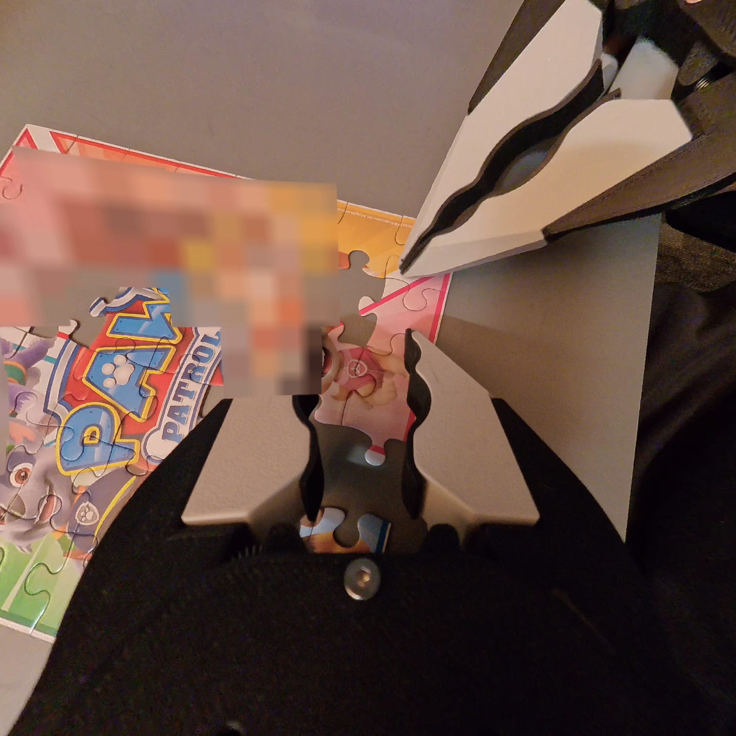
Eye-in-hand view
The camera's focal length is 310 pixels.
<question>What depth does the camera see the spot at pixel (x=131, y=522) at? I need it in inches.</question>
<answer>2.4 inches.</answer>
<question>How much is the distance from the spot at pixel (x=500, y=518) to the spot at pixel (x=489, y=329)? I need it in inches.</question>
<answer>4.4 inches.</answer>
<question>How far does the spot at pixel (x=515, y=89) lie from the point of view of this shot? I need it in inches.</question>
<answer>4.3 inches.</answer>
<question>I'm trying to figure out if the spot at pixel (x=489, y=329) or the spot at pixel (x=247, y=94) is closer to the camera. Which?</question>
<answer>The spot at pixel (x=489, y=329).</answer>
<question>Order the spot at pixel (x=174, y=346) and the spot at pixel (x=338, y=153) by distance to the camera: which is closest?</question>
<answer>The spot at pixel (x=174, y=346).</answer>
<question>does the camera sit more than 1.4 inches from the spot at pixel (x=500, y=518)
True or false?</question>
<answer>True.</answer>
